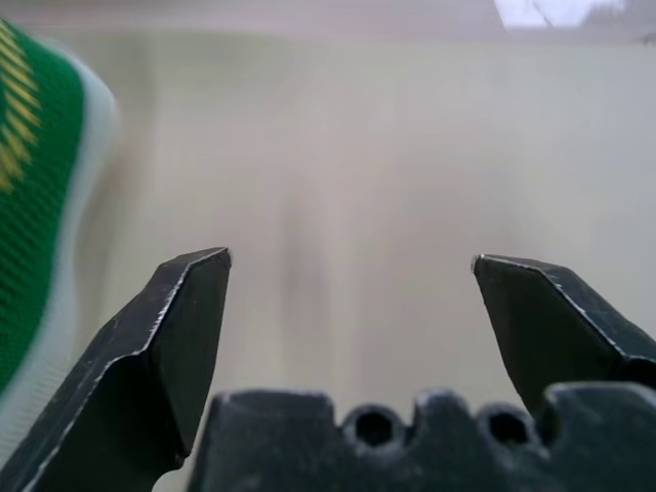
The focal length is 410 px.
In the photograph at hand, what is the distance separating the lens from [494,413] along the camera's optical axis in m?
0.057

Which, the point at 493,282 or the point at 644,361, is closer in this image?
the point at 644,361

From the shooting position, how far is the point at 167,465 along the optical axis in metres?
0.066

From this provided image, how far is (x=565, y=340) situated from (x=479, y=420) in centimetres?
2.4

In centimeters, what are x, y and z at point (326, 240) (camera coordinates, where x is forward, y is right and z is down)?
(17.4, 0.2, -0.2)

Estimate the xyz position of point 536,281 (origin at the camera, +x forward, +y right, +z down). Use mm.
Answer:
(76, 40, 7)

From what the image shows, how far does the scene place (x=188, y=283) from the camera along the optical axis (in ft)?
0.236

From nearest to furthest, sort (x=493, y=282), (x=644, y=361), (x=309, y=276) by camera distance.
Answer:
(x=644, y=361), (x=493, y=282), (x=309, y=276)

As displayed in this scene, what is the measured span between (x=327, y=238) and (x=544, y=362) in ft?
0.362

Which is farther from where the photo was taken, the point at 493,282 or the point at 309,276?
the point at 309,276

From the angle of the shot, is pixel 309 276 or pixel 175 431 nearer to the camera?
pixel 175 431

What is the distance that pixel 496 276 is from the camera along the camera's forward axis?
0.091 meters

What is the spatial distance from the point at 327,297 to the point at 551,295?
10.1 cm

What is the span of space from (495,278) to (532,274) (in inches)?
0.57

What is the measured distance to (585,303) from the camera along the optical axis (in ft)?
0.218

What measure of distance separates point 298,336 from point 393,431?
0.333 ft

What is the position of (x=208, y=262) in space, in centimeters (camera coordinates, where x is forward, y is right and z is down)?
(8.1, -2.3, 0.3)

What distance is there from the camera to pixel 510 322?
0.086m

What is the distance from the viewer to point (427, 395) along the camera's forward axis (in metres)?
0.061

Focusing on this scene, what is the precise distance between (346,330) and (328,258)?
3.1 cm

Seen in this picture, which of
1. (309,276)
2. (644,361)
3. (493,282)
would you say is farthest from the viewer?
(309,276)

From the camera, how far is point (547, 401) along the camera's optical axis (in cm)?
5.5

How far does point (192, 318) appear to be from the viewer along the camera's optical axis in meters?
0.072
